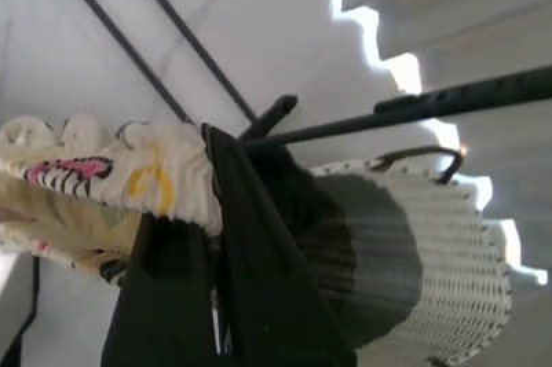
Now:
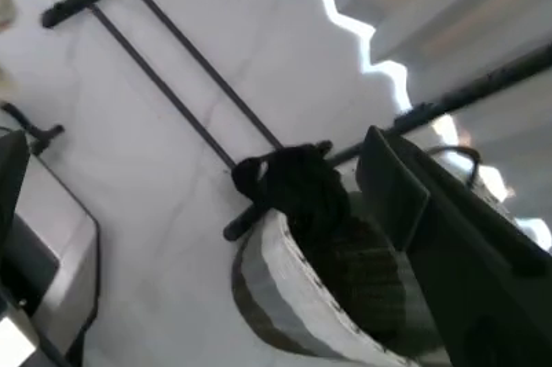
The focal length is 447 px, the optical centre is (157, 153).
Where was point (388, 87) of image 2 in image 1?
[358, 36]
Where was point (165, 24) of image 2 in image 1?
out of view
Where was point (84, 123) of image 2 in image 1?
[18, 74]
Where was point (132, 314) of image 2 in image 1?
[76, 286]
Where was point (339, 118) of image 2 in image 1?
[305, 70]
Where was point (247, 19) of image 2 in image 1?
out of view
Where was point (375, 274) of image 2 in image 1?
[326, 241]
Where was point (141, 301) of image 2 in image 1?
[85, 273]
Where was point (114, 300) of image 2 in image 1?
[57, 273]
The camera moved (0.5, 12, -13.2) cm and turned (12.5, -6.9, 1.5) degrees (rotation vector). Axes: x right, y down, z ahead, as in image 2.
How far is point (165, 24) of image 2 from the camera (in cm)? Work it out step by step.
Match in image 1: out of view, so can't triangulate
Estimated depth ≈ 122.1 cm
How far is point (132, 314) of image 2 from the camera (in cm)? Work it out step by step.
Match in image 1: (76, 286)
Lens distortion: small
Corrected for the turn = (76, 286) rotated by (-12.5, 6.9, -1.5) degrees = (131, 400)
Disparity in y = 400 - 314 = 86 px
Pixels from centre = 400 - 153 = 247 px
Depth = (focal length · move down - pixels from centre · move ahead) / disparity = (447 · 12 - 247 · (-13.2)) / 86 = (5364 - (-3260.4)) / 86 = 8624.4 / 86 = 100.3 cm
